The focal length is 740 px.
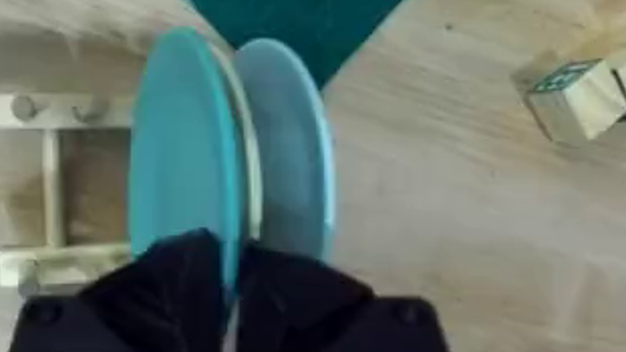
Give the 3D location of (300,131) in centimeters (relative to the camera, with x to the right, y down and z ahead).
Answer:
(-0.5, -1.5, 25.0)

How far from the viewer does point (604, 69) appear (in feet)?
1.27

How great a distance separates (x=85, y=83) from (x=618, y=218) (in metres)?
0.30

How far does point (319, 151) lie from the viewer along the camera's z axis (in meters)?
0.24

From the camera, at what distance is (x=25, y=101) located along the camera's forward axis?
298 millimetres

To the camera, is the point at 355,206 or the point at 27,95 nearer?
the point at 27,95

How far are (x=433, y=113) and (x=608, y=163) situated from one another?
0.11 m

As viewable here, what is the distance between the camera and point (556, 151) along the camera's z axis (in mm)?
415

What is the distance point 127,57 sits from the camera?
331 mm

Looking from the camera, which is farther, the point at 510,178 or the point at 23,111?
the point at 510,178

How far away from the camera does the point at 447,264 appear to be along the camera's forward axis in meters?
0.39

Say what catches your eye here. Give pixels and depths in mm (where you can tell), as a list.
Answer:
- teal plate [182,151]
- rack [53,192]: 309 mm
- paler plate [296,151]: 252 mm

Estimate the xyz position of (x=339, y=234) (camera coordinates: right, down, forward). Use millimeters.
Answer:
(12, 29, 373)

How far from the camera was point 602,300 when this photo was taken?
1.403ft

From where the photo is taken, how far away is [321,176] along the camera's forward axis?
0.24 meters

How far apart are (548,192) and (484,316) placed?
0.08 meters

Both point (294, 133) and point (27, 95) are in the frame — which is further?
point (27, 95)

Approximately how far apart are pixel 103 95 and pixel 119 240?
67mm
